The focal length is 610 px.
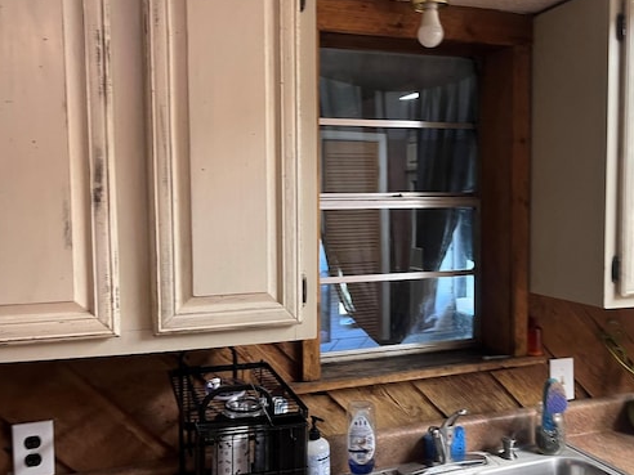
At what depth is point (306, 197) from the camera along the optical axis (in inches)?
50.3

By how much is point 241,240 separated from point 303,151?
23 cm

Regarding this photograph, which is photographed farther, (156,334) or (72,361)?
(72,361)

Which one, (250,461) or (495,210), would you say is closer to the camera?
(250,461)

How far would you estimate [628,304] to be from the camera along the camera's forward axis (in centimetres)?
157

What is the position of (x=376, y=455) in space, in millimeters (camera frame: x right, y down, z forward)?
(166, 601, 1670)

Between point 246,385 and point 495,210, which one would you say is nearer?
point 246,385

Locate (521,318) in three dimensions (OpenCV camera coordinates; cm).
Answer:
(63, 25, 185)

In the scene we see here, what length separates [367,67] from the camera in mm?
1838

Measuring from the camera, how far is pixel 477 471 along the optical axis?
165cm

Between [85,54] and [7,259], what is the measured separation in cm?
39

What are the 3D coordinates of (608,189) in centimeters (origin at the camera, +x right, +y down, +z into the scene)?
(75, -12, 153)

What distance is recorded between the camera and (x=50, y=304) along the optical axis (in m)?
1.12

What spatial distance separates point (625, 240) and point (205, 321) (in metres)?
1.08

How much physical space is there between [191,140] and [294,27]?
0.31 metres

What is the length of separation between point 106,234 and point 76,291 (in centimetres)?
12

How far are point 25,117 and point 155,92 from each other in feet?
0.76

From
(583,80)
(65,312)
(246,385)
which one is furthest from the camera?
(583,80)

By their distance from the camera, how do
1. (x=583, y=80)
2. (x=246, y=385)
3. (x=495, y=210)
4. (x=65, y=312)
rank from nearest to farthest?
(x=65, y=312) < (x=246, y=385) < (x=583, y=80) < (x=495, y=210)

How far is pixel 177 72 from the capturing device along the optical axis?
117 cm

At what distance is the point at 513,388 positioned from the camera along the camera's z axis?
1.84m

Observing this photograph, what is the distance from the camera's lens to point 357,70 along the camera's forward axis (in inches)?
72.0

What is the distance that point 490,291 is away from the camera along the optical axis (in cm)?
194
